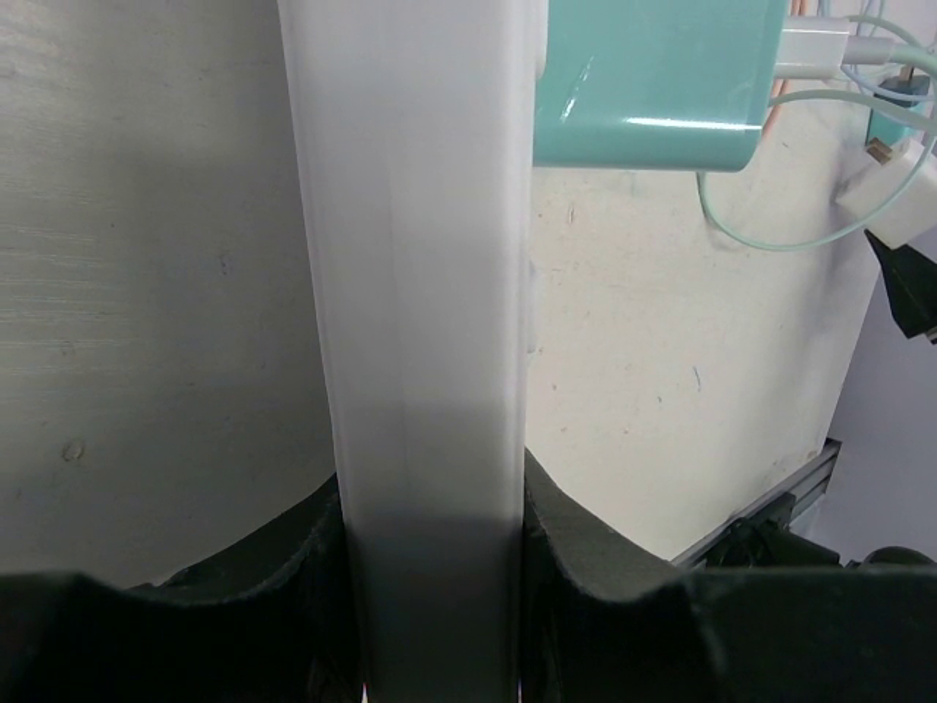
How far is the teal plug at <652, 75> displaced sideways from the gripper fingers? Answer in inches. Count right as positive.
1.5
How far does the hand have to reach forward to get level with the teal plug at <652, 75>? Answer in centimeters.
1.5
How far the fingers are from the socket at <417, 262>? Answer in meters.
0.082
